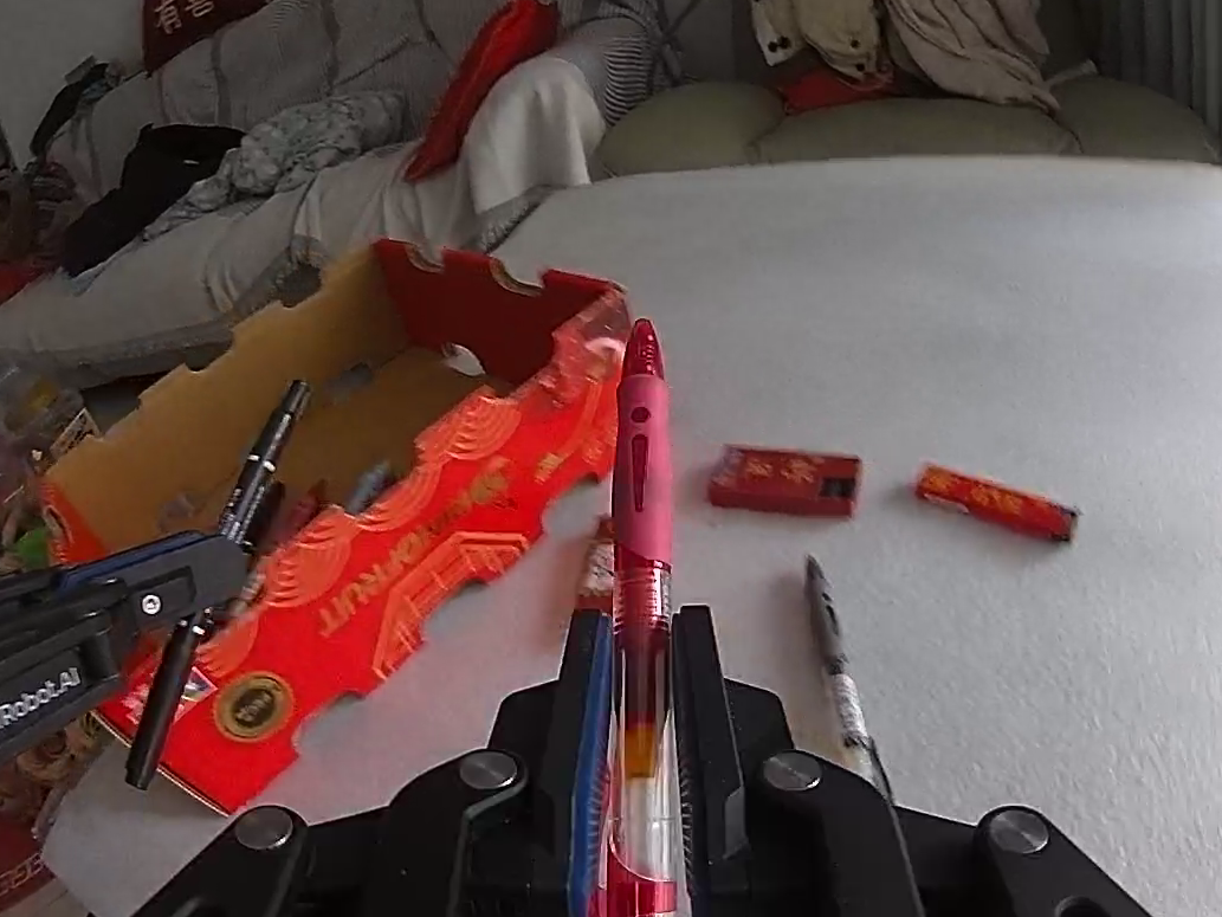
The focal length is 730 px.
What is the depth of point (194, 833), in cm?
23.9
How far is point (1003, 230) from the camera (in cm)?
49.0
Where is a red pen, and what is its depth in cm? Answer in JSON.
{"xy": [632, 916], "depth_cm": 9.3}
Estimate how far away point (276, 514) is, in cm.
39.4
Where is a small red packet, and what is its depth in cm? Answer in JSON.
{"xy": [750, 478], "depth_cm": 33.4}
